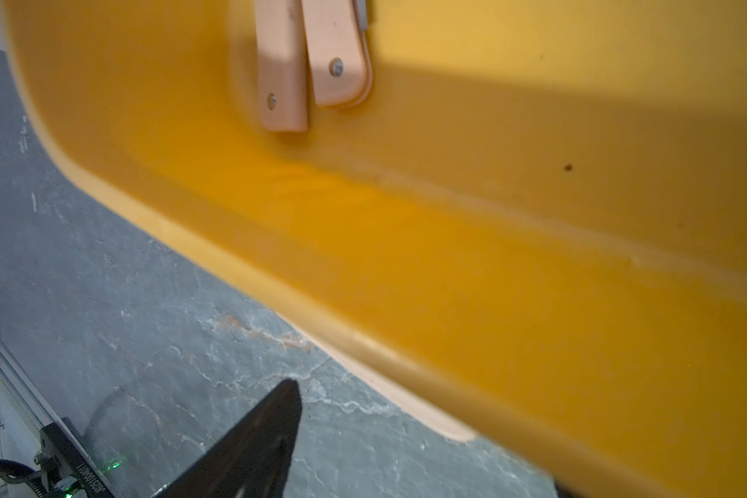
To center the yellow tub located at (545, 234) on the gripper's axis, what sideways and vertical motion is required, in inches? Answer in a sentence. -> Shift 1.5 in to the right and 1.9 in up.
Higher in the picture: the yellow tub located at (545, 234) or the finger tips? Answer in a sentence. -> The yellow tub located at (545, 234) is higher in the picture.
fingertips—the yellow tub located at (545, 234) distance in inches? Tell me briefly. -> About 2.5 in straight-line.
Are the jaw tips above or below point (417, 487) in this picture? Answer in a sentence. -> The jaw tips appear above point (417, 487) in the picture.
